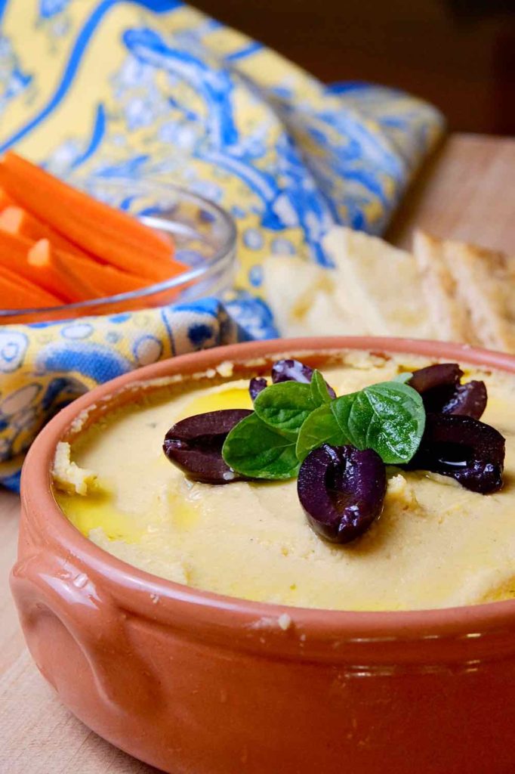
the fresh herb sprig estimated length	0.039 m.
distance camera to the green herb leaf at (387, 420)	0.295 m.
more remote of the carrot stick at (95, 271) and the kalamata olive at (342, 490)	The carrot stick.
